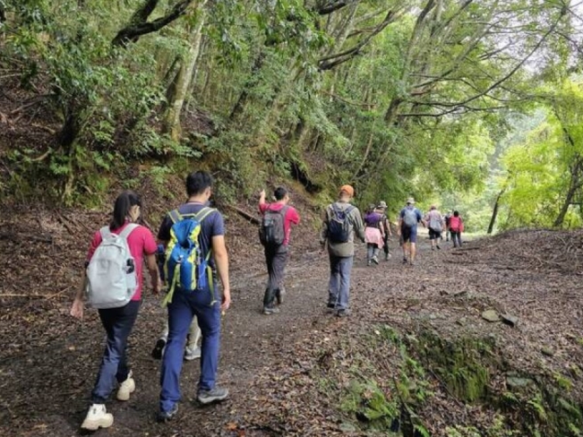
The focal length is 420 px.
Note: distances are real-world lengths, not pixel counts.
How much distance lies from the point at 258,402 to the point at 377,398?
1383 millimetres

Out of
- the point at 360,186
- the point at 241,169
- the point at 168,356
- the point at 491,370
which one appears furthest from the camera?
the point at 360,186

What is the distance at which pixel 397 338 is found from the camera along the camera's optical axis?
5.92 meters

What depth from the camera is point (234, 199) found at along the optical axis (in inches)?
528

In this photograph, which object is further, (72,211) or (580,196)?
(580,196)

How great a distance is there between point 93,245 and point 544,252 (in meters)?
13.7

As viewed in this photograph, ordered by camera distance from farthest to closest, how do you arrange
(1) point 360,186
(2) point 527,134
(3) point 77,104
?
(2) point 527,134 → (1) point 360,186 → (3) point 77,104

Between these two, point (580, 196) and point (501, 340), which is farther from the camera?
point (580, 196)

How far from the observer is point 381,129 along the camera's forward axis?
58.6ft

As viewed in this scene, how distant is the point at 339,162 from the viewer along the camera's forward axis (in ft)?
70.1

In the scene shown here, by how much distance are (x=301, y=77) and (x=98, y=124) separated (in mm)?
6517

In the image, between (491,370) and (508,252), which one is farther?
(508,252)

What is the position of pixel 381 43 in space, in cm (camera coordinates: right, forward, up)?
(407, 1925, 796)

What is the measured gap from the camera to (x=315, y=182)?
1907cm

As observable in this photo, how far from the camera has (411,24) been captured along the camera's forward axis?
22.4m

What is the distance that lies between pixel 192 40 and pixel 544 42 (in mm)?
14889

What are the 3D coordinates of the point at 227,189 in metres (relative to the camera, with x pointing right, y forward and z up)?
(-2.01, 13.25, 0.91)

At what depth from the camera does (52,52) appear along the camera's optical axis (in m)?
6.06

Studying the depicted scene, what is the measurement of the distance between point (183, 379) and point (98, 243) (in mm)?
1721

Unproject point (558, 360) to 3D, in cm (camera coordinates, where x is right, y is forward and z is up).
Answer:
(419, 663, -223)

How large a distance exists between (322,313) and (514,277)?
6.97 m

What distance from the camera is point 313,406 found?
3967mm

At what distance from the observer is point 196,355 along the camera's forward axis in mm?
4907
